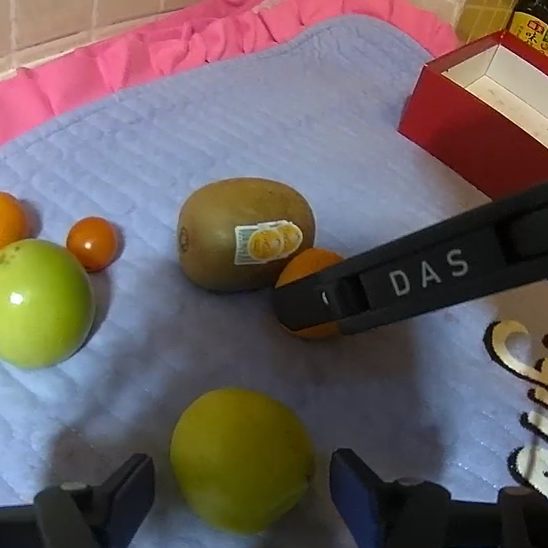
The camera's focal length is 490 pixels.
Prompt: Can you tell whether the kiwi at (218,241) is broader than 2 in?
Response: Yep

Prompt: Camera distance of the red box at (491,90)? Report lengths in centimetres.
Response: 42.7 cm

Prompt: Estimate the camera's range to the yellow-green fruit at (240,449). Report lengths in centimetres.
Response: 13.5 cm

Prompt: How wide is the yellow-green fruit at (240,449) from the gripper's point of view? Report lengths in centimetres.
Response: 4.3 cm

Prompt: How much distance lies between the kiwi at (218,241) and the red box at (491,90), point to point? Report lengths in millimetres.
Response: 427 mm

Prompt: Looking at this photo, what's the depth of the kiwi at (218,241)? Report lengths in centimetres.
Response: 20.2 cm

